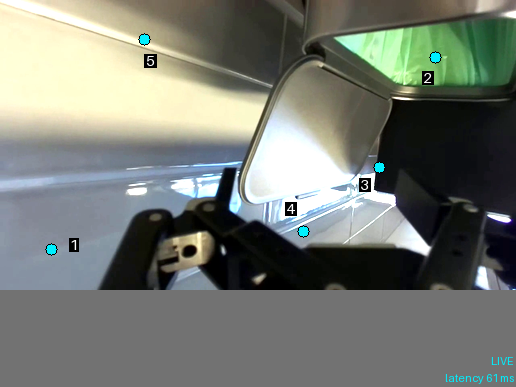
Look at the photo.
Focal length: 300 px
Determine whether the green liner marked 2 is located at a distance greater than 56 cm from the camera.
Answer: no
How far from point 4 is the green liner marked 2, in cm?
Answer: roughly 36.1 cm
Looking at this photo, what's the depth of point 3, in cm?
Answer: roughly 38.0 cm
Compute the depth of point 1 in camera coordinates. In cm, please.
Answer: roughly 20.2 cm
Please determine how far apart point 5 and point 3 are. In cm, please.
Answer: roughly 30.6 cm
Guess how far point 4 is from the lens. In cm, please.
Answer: roughly 54.9 cm
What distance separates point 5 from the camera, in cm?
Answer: roughly 22.9 cm
